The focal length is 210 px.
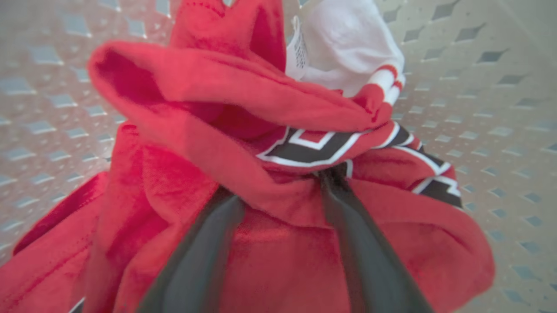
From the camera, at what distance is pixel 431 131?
123 mm

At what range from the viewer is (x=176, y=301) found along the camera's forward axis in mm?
52

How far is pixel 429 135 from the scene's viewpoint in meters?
0.13
